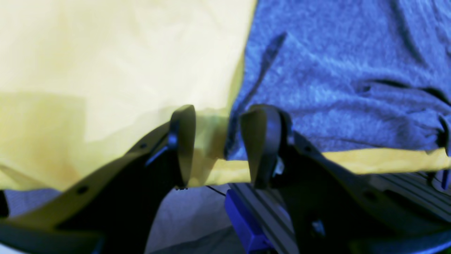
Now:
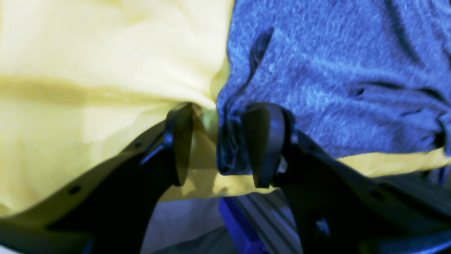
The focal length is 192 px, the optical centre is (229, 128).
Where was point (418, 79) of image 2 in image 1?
[422, 79]
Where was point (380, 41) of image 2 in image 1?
[386, 42]
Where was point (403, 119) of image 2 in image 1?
[408, 116]
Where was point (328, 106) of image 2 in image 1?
[335, 102]
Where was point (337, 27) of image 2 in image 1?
[345, 29]
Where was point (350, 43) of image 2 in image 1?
[358, 43]
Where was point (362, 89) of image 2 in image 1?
[369, 86]
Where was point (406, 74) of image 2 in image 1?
[411, 74]
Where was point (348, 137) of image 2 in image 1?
[353, 130]
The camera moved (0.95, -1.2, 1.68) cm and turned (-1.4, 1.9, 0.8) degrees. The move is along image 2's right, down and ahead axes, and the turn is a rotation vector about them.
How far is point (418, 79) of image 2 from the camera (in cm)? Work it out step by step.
Same point in image 1: (422, 79)
Lens distortion: small
Corrected for the turn = (422, 79) rotated by (1.4, -1.9, -0.8) degrees = (410, 73)
Shift in x = 410 - 418 = -8 px, too small to triangulate
Estimated depth: about 20.7 cm
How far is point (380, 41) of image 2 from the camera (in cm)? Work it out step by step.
Same point in image 1: (386, 42)
Lens distortion: small
Corrected for the turn = (386, 42) rotated by (1.4, -1.9, -0.8) degrees = (376, 37)
Shift in x = 376 - 380 = -4 px, too small to triangulate
Estimated depth: about 17.9 cm
